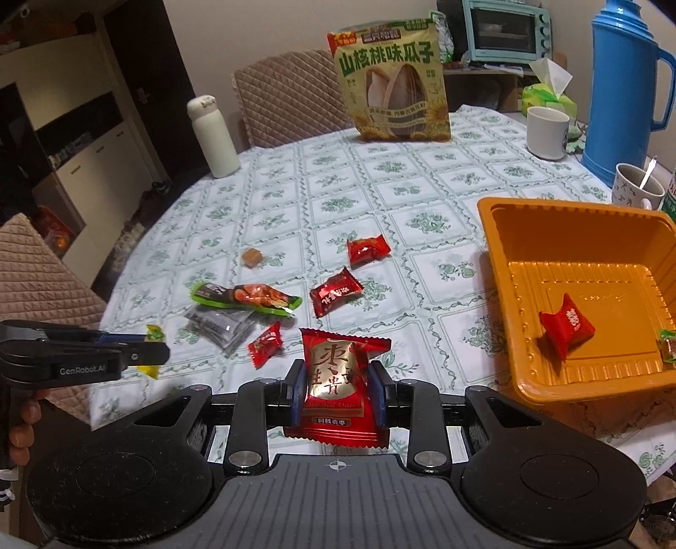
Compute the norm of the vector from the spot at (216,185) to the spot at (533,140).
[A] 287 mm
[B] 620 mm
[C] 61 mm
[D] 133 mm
B
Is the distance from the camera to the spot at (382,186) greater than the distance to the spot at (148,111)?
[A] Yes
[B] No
B
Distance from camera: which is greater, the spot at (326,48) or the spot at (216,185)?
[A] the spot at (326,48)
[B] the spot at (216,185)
A
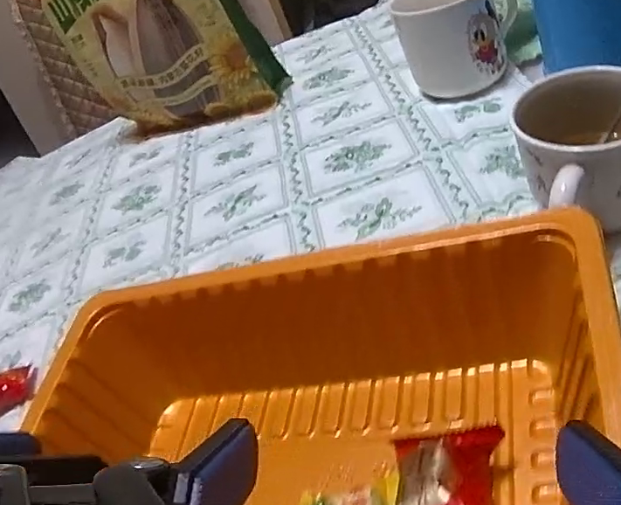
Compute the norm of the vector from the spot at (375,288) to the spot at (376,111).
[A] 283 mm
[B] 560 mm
A
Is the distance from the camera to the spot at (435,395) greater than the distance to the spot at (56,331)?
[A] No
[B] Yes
A
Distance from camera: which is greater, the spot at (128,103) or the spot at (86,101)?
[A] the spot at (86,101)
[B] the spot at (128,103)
A
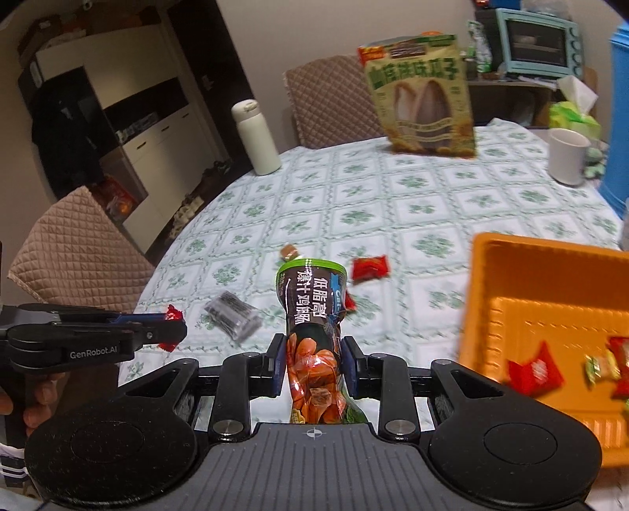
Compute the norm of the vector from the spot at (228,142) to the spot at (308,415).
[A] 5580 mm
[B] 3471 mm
B
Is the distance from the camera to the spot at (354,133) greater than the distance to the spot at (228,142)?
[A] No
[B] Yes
A
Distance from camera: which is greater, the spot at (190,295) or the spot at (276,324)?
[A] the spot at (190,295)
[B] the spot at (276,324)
A
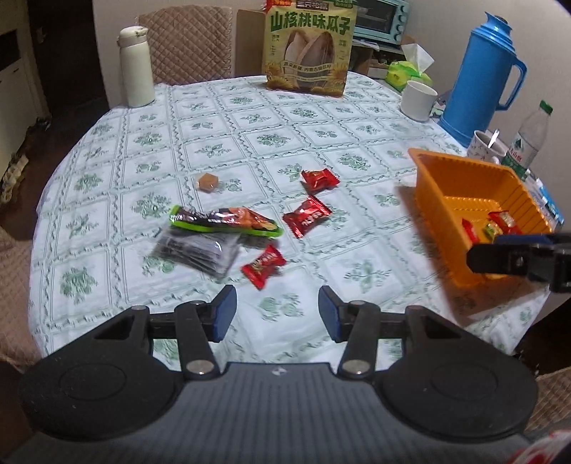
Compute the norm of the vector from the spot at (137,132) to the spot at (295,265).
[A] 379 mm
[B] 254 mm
A
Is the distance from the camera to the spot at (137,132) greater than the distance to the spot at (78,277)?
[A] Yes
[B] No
A
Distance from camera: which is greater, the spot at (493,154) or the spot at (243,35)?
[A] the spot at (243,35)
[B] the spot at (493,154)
A
